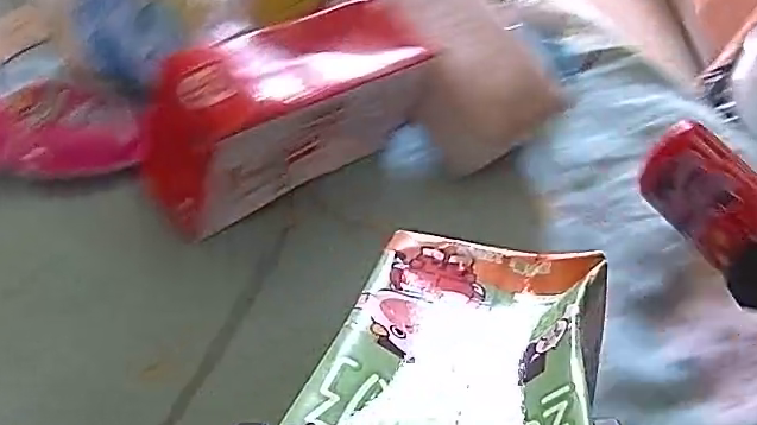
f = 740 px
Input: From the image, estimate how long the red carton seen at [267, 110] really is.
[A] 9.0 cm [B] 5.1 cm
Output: [A] 9.0 cm
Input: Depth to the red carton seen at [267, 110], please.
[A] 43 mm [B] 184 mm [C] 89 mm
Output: [B] 184 mm
